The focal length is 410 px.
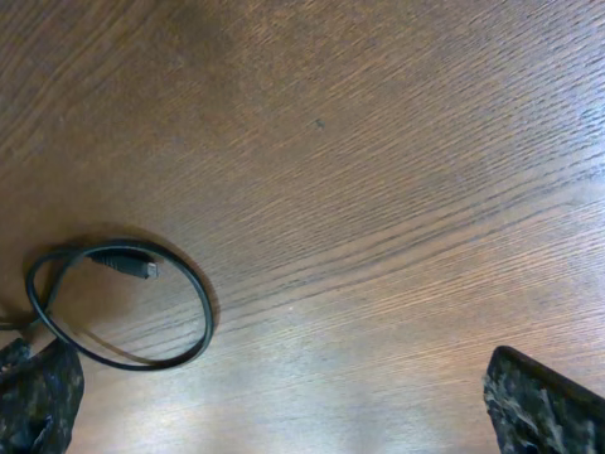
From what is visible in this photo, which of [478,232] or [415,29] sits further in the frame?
[478,232]

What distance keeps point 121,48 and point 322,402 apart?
0.913 feet

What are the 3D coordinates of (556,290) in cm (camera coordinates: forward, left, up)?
(22.1, -13.4, -3.4)

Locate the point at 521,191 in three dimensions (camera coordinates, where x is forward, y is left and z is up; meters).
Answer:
(0.193, -0.100, 0.017)

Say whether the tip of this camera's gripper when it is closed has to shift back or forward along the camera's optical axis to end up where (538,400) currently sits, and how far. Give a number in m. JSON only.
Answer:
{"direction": "back", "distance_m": 0.017}

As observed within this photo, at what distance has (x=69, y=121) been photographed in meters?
0.213

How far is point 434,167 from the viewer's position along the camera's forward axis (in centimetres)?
19.3

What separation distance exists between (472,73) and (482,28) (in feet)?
0.055

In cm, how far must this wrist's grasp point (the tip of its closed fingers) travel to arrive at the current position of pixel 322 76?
13.0

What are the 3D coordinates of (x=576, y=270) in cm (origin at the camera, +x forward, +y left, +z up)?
(21.2, -13.8, -2.2)

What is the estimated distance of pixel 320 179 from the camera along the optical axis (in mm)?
207

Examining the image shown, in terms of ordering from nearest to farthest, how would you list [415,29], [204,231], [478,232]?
1. [415,29]
2. [478,232]
3. [204,231]

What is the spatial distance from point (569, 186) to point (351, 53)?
0.113 metres

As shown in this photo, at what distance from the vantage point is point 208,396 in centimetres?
34.9

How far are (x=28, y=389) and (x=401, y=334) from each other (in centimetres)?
22.3

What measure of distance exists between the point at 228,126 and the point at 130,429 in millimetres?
369

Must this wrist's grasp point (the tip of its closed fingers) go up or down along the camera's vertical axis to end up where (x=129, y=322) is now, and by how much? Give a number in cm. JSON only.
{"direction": "down", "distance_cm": 3.9}

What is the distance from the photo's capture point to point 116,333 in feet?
1.050

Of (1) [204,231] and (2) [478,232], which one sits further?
(1) [204,231]

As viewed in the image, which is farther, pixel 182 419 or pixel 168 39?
pixel 182 419

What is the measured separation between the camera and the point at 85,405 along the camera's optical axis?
16.01 inches

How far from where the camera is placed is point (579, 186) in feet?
0.611

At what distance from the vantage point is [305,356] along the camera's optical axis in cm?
29.1

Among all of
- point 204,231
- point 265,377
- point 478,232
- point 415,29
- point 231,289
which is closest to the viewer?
point 415,29

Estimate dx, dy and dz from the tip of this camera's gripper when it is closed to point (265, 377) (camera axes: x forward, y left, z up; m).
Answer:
(0.222, 0.024, -0.083)

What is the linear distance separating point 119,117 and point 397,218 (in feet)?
0.502

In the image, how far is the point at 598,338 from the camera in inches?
9.26
